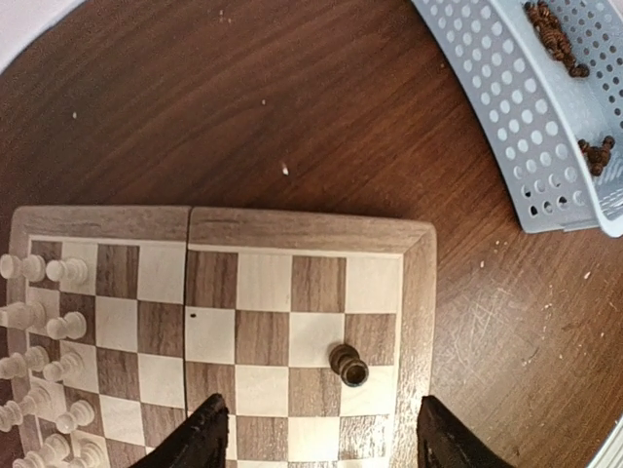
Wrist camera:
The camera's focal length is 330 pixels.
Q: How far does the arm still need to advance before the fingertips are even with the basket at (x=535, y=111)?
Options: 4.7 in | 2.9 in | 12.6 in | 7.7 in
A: 4.7 in
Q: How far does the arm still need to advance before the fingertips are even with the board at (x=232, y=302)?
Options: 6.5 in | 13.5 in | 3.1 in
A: 3.1 in
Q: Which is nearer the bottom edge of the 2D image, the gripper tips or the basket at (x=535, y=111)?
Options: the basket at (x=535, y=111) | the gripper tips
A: the gripper tips
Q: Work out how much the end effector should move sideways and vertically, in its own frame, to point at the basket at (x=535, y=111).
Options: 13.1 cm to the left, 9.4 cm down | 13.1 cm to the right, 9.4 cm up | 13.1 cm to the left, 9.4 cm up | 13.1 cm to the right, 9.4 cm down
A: 13.1 cm to the right, 9.4 cm up
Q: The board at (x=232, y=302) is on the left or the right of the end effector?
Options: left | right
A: left
